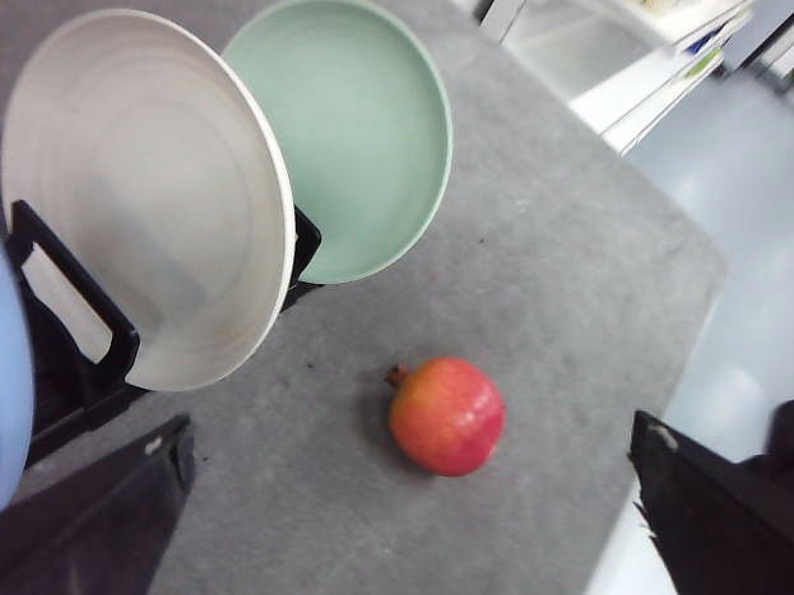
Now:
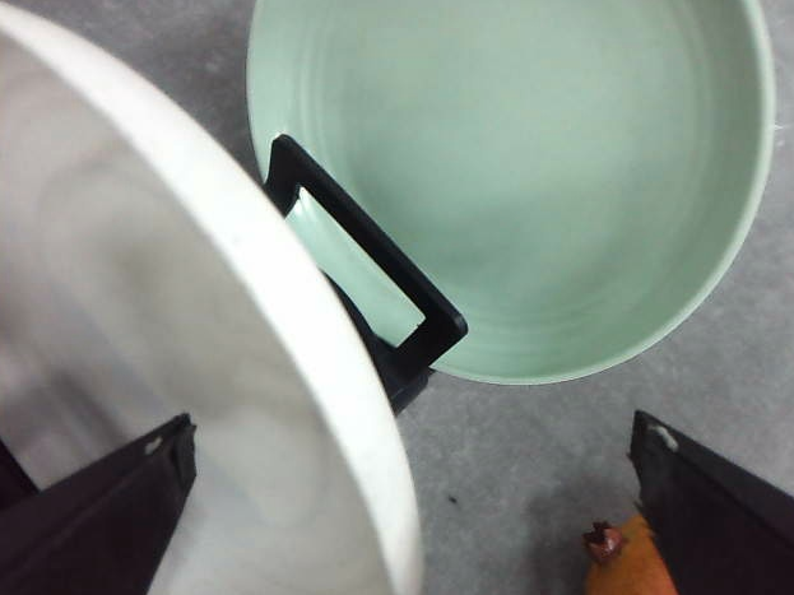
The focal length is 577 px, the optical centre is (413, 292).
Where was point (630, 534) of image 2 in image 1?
[413, 370]
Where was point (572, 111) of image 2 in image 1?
[376, 135]
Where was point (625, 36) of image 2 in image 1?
[397, 99]
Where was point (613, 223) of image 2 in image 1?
[397, 189]
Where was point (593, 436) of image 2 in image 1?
[400, 344]
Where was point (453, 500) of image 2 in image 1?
[310, 365]
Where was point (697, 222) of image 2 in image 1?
[431, 180]
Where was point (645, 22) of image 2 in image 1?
[404, 92]
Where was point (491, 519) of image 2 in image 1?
[334, 378]
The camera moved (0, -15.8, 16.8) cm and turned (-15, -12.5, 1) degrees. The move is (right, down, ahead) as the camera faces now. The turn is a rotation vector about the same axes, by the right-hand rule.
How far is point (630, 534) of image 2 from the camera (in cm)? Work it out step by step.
Match in image 1: (413, 370)
Lens distortion: small
Without the rotation = (413, 370) rotated by (15, 12.5, -1) degrees = (542, 216)
Parallax in y = 216 - 534 = -318 px
Pixels from centre = 216 - 292 = -76 px
Depth = (focal length * move down - pixels from centre * move ahead) / parallax = (577 * (-15.8) - (-76) * 16.8) / (-318) = (-9116.6 - (-1276.8)) / (-318) = -7839.8 / (-318) = 24.7 cm
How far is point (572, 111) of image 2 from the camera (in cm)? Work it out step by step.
Match in image 1: (376, 135)
Lens distortion: small
Without the rotation = (376, 135) rotated by (15, 12.5, -1) degrees = (502, -48)
Parallax in y = -48 - 111 = -159 px
Pixels from centre = -48 - 292 = -340 px
Depth = (focal length * move down - pixels from centre * move ahead) / parallax = (577 * (-15.8) - (-340) * 16.8) / (-159) = (-9116.6 - (-5712)) / (-159) = -3404.6 / (-159) = 21.4 cm
